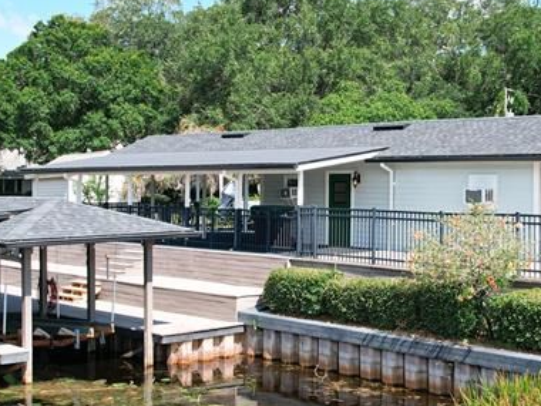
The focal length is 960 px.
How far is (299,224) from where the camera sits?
2382 centimetres

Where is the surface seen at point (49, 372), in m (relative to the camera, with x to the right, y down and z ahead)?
(-4.39, 3.38, 19.66)

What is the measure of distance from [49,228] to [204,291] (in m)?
5.37

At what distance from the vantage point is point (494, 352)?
1608cm

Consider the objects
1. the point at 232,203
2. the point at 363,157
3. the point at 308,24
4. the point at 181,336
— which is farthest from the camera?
the point at 308,24

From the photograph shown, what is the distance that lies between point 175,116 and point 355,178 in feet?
92.7

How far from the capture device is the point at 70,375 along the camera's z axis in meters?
19.3

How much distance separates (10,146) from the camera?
4981 centimetres

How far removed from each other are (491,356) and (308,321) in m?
4.76

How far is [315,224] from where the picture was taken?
2367 cm

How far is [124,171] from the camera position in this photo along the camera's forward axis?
97.2 feet

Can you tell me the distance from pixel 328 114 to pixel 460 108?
10303 millimetres

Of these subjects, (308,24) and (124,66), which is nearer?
(124,66)

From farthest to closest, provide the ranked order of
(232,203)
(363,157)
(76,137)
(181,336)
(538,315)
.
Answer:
(76,137)
(232,203)
(363,157)
(181,336)
(538,315)

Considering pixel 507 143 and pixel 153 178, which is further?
pixel 153 178

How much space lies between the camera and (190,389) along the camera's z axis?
714 inches

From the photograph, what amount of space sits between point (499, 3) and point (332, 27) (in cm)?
1816

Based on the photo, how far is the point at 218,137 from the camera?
110ft

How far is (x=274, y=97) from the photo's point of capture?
48533 mm

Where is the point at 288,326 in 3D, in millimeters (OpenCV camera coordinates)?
(384, 2560, 19977)

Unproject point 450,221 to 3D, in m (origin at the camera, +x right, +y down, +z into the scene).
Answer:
(3.27, 0.33, 17.22)

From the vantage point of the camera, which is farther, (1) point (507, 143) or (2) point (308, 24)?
(2) point (308, 24)

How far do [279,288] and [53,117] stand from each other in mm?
30857
